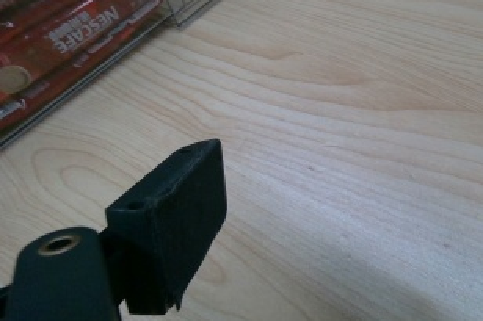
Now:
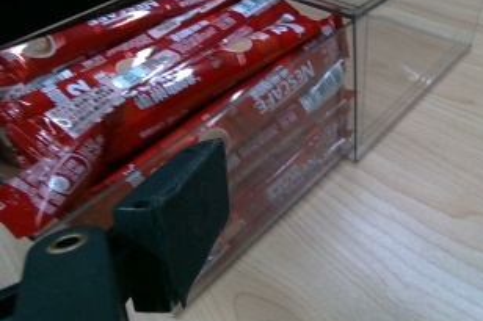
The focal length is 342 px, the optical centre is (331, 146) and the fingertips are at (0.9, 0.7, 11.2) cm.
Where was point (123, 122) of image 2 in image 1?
out of view
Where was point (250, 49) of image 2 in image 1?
out of view
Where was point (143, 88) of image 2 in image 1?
out of view
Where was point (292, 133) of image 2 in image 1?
out of view
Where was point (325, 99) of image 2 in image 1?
out of view
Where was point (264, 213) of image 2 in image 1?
[60, 69]
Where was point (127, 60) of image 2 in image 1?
out of view
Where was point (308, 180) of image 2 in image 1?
[119, 43]
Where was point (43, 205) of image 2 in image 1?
out of view
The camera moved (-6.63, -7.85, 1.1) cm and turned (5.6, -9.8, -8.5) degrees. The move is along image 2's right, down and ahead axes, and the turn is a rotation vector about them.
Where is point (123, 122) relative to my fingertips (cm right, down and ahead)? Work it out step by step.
Same point in image 1: out of view, so can't triangulate
Depth ~ 11.9 cm
Right of the camera = (x - centre x) * depth / focal length = (123 - 331) * 11.9 / 342 = -7.2 cm
Down from the camera = (y - centre y) * depth / focal length = (122 - 146) * 11.9 / 342 = -0.8 cm
Offset = (right, down, depth) - fingertips = (-7.2, -0.8, 11.9) - (0.9, 0.7, 11.2) = (-8.1, -1.5, 0.7) cm
Between the fingers? no
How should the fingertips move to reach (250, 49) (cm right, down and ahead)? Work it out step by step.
Same point in image 1: out of view, so can't triangulate
Depth ~ 14.7 cm
Right of the camera = (x - centre x) * depth / focal length = (250 - 331) * 14.7 / 342 = -3.5 cm
Down from the camera = (y - centre y) * depth / focal length = (49 - 146) * 14.7 / 342 = -4.2 cm
Offset = (right, down, depth) - fingertips = (-3.5, -4.2, 14.7) - (0.9, 0.7, 11.2) = (-4.4, -4.9, 3.5) cm
Between the fingers? no
